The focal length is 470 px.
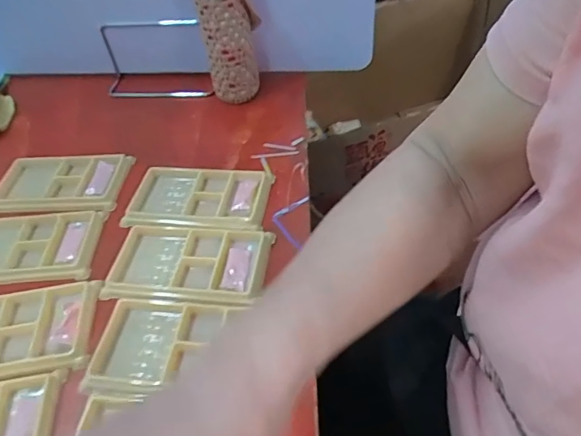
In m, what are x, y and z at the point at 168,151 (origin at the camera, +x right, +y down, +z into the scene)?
(-0.141, -0.078, 0.542)

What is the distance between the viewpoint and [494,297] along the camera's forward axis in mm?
276

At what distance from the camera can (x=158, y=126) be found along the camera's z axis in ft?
1.89

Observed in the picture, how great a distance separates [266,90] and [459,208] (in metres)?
0.40

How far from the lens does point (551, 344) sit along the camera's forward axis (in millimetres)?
229

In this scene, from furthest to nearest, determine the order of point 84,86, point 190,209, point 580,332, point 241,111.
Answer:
point 84,86, point 241,111, point 190,209, point 580,332

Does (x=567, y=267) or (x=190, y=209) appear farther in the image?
(x=190, y=209)

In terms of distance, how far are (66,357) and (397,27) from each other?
38.32 inches

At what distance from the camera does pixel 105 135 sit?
1.929 ft

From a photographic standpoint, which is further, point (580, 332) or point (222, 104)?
point (222, 104)

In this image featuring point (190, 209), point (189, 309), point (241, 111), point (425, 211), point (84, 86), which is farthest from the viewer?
point (84, 86)

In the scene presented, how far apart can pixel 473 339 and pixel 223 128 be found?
36.3 cm

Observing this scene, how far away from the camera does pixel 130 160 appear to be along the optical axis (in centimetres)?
51.6

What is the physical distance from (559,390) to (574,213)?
0.284 feet

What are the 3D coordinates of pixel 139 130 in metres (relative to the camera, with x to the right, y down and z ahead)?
(-0.187, -0.109, 0.579)

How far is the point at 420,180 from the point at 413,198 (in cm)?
1.2

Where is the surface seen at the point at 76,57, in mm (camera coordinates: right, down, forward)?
(-310, -233, 676)

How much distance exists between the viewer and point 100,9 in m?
0.58

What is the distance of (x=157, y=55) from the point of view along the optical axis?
0.67 metres

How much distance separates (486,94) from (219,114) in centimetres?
36.1

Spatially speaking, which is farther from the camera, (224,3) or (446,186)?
(224,3)

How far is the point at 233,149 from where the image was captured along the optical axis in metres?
0.53

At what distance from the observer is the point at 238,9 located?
51.2cm
